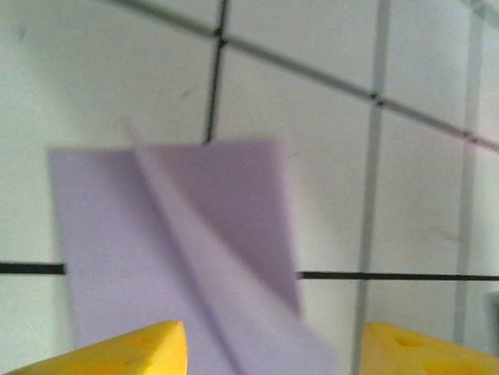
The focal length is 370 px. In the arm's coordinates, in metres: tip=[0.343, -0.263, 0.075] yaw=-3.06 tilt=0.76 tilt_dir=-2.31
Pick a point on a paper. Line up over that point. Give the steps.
Paper: pixel (175, 230)
Where the gripper would land: (175, 293)
Gap right in the picture ~ 0.000 m
Gap up in the picture ~ 0.025 m
Picture right, in the arm's axes = (cos(yaw), sin(yaw)) = (cos(-3.06), sin(-3.06)) = (-0.997, -0.082)
Picture up, in the arm's axes = (-sin(yaw), cos(yaw)) = (0.082, -0.997)
Move = gap right * picture right + gap up * picture up = 0.000 * (-0.997, -0.082) + 0.025 * (0.082, -0.997) = (0.002, -0.025) m
Target = tip + move = (0.343, -0.263) + (0.002, -0.025) = (0.345, -0.288) m
Distance to move = sqrt(0.002**2 + (-0.025)**2) = 0.025 m
Lined up to begin with (within 0.02 m)? 0.025 >= 0.02, so no
